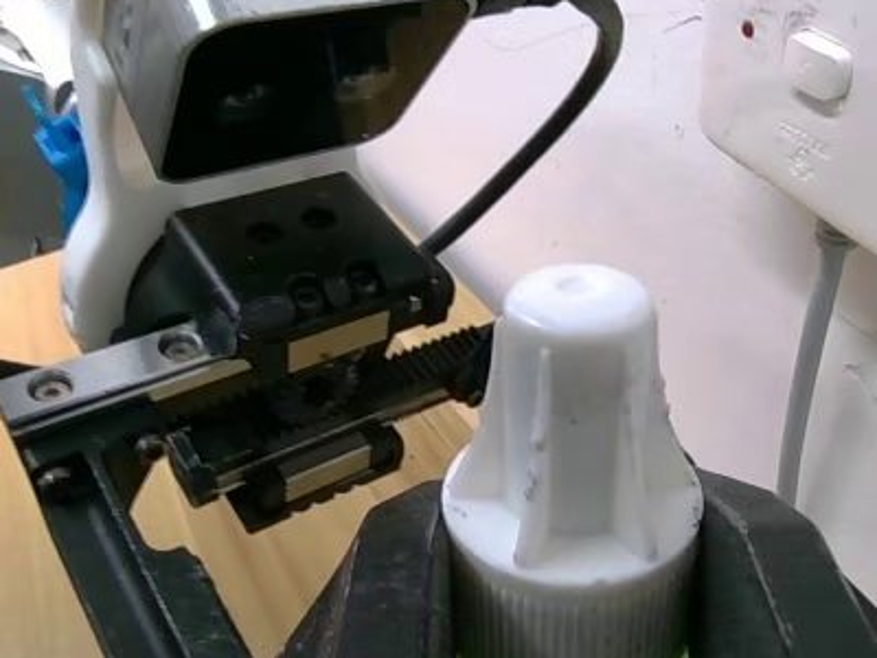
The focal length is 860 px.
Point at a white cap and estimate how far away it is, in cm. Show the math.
Pixel: (571, 496)
Opposite edges: (443, 490), (700, 490)
Size in the image = 700 - 443 = 257 px
Actual size ≈ 2.5 cm
Distance = focal length × actual size / size in the image = 860 × 2.5 / 257 = 8.4 cm
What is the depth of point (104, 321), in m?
0.157
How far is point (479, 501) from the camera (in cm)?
8.4
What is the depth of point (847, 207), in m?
0.191
